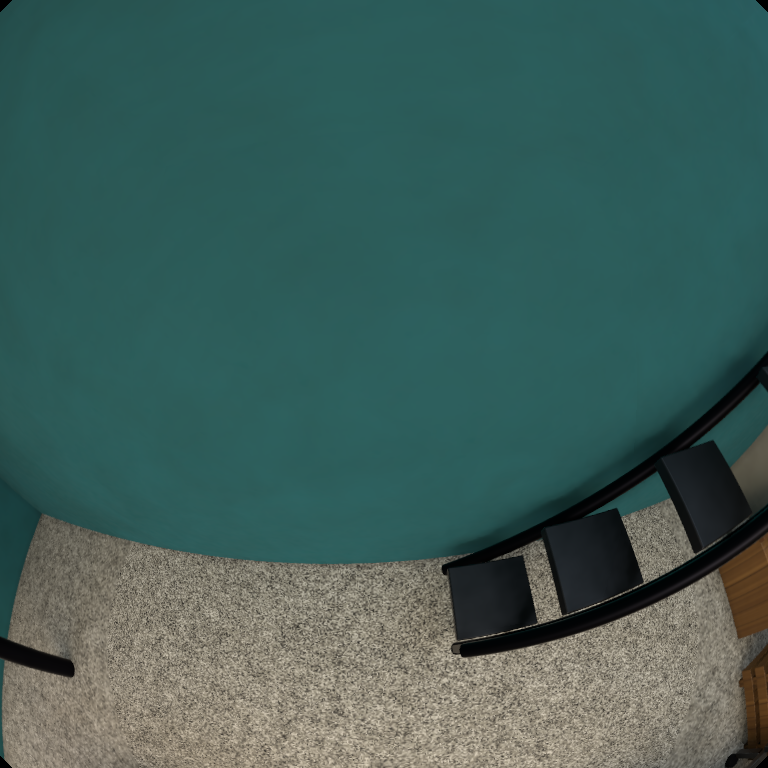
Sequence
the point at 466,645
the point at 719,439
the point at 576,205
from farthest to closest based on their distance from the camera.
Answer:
the point at 719,439 > the point at 466,645 > the point at 576,205

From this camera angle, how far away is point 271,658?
1259 millimetres

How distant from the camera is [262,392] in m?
0.73

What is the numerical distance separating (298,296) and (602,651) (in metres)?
2.29

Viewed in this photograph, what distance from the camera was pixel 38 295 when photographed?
45.8 centimetres

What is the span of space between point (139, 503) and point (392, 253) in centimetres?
162.6

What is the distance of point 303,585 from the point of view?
161.0cm

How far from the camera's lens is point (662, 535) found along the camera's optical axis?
1522mm

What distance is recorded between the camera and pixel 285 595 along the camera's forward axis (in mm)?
1558

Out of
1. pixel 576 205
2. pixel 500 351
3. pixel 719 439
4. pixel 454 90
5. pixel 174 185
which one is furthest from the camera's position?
pixel 719 439

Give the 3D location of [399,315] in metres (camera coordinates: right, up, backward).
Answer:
(0.030, 0.131, -0.607)

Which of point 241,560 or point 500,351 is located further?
point 241,560

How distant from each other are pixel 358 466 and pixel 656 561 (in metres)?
2.22

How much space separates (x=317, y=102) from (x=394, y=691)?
7.119 feet

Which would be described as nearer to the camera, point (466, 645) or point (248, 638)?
point (466, 645)

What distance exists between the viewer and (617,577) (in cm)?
82.9

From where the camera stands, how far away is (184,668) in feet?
3.67

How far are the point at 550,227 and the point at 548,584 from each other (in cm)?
191.8

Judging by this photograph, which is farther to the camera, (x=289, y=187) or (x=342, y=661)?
(x=342, y=661)

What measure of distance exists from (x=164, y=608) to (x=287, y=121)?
8.171 ft

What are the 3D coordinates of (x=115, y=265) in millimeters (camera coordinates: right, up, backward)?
(-549, 242, -466)

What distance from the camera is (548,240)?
0.50 meters

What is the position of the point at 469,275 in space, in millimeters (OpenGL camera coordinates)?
(156, 198, -552)
